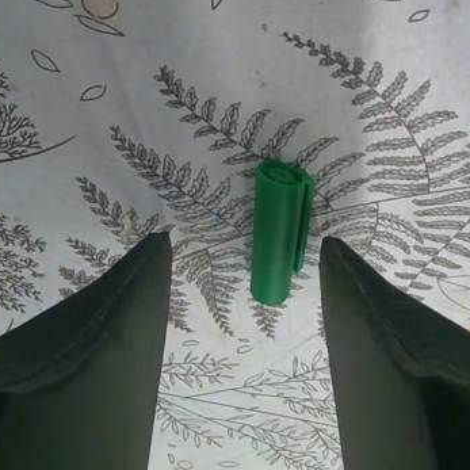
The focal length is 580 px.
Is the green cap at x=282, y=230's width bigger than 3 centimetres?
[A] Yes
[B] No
[B]
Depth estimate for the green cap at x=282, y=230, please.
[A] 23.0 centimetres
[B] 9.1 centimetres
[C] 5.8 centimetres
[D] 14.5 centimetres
[D]
